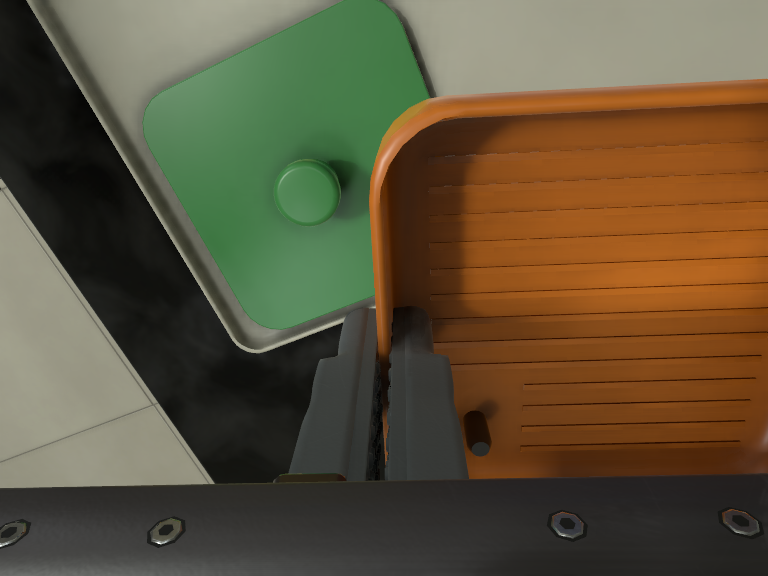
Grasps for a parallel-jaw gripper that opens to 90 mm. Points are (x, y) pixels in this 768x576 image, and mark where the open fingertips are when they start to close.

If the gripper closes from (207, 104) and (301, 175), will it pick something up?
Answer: No

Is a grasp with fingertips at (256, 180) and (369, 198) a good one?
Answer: Yes

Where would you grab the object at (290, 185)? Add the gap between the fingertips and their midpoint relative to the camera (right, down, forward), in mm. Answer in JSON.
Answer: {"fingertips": [[267, 151], [357, 217]], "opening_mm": 52, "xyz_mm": [-34, -49, 258]}

